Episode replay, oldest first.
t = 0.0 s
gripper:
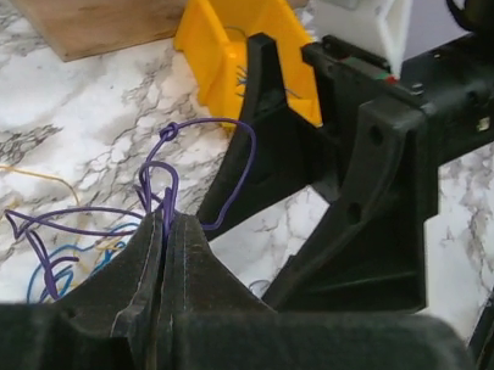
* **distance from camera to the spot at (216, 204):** 28 cm
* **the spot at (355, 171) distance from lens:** 19 cm
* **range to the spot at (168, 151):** 44 cm
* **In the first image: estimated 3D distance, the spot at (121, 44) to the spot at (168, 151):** 15 cm
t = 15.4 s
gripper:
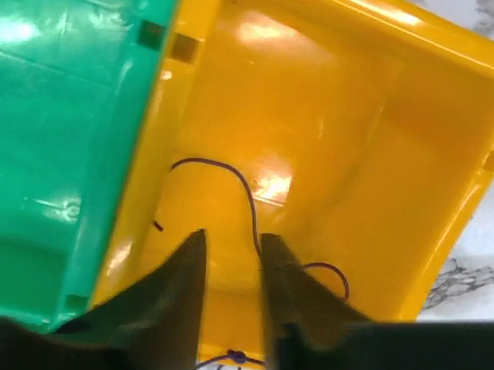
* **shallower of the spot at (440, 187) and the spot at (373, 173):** The spot at (440, 187)
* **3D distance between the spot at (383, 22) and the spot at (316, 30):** 7 cm
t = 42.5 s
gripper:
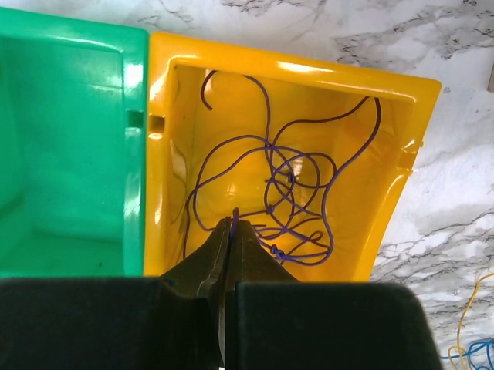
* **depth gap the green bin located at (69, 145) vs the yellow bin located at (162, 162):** 8 cm
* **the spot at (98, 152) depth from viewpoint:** 21 cm
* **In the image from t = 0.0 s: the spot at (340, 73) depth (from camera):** 21 cm
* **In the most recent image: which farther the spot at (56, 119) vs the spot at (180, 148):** The spot at (56, 119)
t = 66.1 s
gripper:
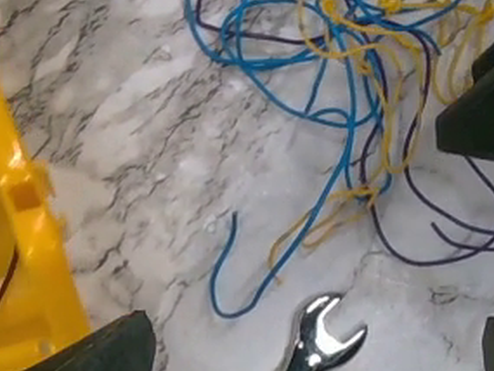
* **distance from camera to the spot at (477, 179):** 29 cm
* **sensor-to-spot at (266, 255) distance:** 27 cm
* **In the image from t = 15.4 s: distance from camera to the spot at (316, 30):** 20 cm
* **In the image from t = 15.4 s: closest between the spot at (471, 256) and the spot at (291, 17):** The spot at (291, 17)
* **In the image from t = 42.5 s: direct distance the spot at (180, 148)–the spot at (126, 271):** 7 cm
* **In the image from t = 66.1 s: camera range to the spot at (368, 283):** 28 cm
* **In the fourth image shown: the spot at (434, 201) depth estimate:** 29 cm
